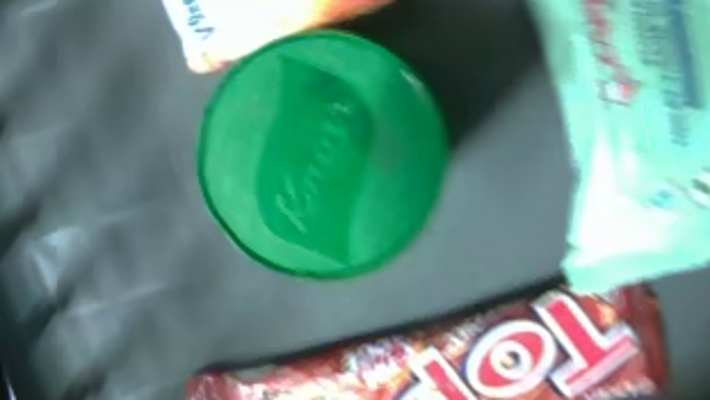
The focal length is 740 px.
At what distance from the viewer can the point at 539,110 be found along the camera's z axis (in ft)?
0.879

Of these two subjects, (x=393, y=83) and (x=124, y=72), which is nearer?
(x=393, y=83)

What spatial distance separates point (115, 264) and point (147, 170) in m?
0.039

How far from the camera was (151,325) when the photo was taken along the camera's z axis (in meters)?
0.295

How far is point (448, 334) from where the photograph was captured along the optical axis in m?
0.274

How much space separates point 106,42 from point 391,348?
15.5 cm

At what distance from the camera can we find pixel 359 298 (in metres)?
0.286

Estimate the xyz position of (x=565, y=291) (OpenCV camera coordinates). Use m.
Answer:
(0.075, 0.032, 0.269)

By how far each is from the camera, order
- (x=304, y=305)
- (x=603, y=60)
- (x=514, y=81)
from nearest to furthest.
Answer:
1. (x=603, y=60)
2. (x=514, y=81)
3. (x=304, y=305)

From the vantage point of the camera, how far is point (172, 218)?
0.937ft

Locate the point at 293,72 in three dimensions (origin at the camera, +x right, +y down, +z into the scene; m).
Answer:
(-0.016, -0.033, 0.189)

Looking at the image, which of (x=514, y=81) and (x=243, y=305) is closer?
(x=514, y=81)

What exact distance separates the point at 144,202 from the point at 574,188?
0.161 meters

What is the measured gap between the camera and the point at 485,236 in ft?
0.913

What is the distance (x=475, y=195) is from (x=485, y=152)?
0.016 meters

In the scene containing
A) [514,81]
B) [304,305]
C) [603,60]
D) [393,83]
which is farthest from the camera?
[304,305]

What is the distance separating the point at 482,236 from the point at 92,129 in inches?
6.00

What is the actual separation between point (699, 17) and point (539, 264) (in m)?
0.103

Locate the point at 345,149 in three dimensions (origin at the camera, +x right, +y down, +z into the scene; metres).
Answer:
(-0.002, -0.013, 0.192)

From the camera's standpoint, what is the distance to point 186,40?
0.245m

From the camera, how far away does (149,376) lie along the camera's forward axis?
299 millimetres

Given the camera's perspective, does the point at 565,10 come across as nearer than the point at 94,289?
Yes

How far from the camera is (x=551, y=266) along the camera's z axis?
278mm
